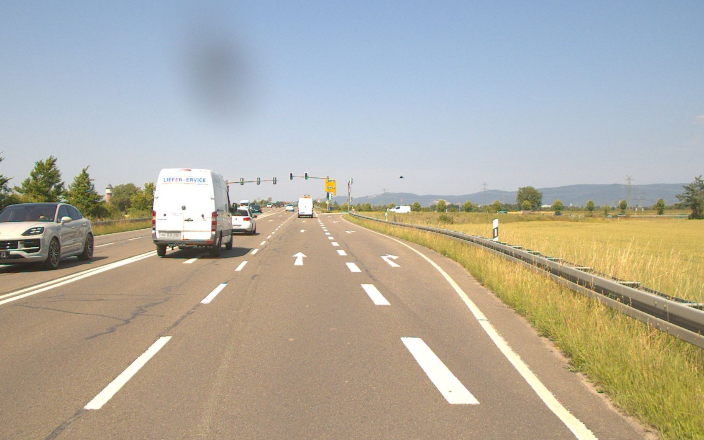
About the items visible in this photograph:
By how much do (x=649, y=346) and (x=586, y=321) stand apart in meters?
1.40

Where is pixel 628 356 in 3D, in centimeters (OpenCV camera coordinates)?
(246, 115, 605)

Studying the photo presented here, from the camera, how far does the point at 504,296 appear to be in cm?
1120

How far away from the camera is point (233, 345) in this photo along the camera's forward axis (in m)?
7.59

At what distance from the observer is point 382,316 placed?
32.4ft

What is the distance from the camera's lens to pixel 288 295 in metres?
12.0

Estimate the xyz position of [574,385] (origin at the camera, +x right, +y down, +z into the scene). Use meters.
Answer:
(2.00, 1.41, 6.13)

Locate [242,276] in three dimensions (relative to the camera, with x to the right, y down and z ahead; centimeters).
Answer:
(-246, 121, 1523)

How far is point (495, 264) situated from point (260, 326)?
25.4ft

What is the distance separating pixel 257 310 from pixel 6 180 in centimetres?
3549

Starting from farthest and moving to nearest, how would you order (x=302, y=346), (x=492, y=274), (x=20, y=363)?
(x=492, y=274) → (x=302, y=346) → (x=20, y=363)

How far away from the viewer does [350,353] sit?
7.33 meters

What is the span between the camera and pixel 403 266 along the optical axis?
60.5 feet

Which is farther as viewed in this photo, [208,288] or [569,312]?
[208,288]

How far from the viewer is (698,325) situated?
18.9ft

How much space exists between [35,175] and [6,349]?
154ft

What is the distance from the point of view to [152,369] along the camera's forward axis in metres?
6.40

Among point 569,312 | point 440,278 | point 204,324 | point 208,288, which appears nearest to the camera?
point 569,312

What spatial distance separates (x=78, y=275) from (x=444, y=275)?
8286 millimetres

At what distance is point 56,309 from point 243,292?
3260 mm

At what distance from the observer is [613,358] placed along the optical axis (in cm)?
631

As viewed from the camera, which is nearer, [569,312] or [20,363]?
[20,363]

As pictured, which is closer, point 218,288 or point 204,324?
point 204,324
